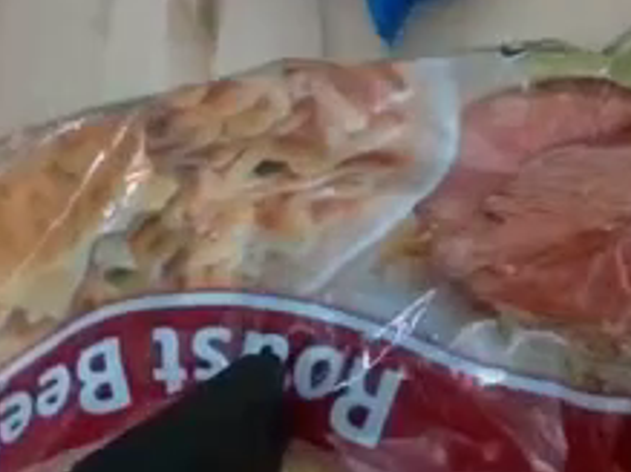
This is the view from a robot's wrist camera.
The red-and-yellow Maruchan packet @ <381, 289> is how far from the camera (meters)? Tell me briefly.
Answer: The z-distance from the camera to the red-and-yellow Maruchan packet @ <381, 289> is 0.109 meters.
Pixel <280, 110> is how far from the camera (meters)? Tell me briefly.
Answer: The z-distance from the camera to pixel <280, 110> is 0.124 meters.
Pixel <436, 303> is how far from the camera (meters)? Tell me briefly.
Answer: The z-distance from the camera to pixel <436, 303> is 0.106 meters.
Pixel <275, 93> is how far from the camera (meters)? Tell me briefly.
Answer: The z-distance from the camera to pixel <275, 93> is 0.126 meters.
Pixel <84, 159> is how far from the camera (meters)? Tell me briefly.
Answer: The z-distance from the camera to pixel <84, 159> is 0.134 meters.
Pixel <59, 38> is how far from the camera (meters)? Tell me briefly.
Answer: The z-distance from the camera to pixel <59, 38> is 0.178 meters.
